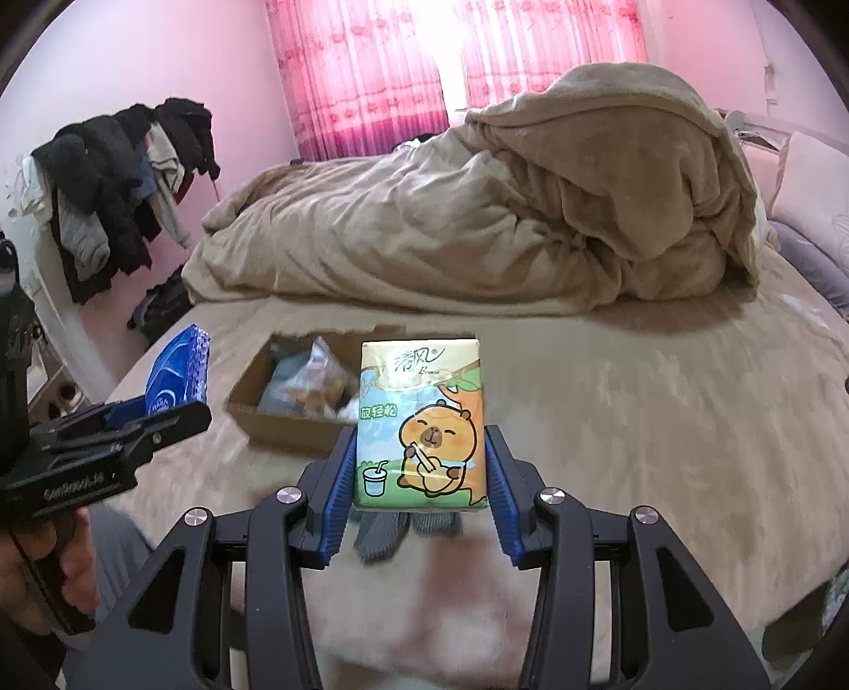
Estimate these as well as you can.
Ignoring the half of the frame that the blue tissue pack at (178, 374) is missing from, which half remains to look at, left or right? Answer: left
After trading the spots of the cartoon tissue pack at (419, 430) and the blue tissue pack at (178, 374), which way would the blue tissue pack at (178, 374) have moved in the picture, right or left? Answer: right
